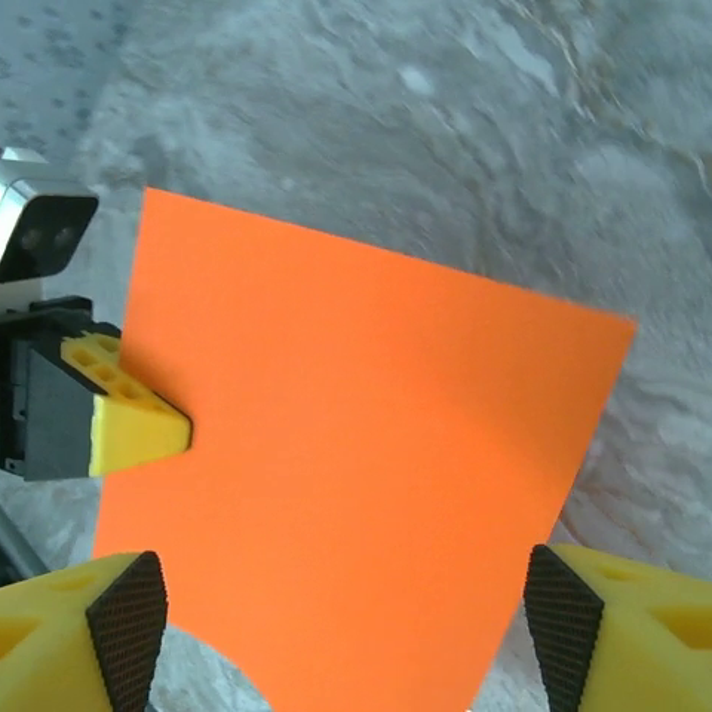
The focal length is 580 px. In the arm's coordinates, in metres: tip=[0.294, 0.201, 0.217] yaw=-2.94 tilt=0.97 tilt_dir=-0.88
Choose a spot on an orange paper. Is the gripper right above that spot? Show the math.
Orange paper: at (393, 408)
Going straight down, the gripper lands at: (609, 574)
Error right in the picture ≈ -0.036 m
Error up in the picture ≈ 0.054 m
Picture right, in the arm's axes = (cos(yaw), sin(yaw)) = (cos(-2.94), sin(-2.94)) = (-0.980, -0.200)
Picture up, in the arm's axes = (-sin(yaw), cos(yaw)) = (0.200, -0.980)
Move = error right * picture right + error up * picture up = -0.036 * (-0.980, -0.200) + 0.054 * (0.200, -0.980) = (0.046, -0.046) m
Target = tip + move = (0.294, 0.201) + (0.046, -0.046) = (0.340, 0.155) m
Distance to move = sqrt(0.046^2 + (-0.046)^2) = 0.065 m
Lined up (within 0.02 m)? 0.065 >= 0.02, so no
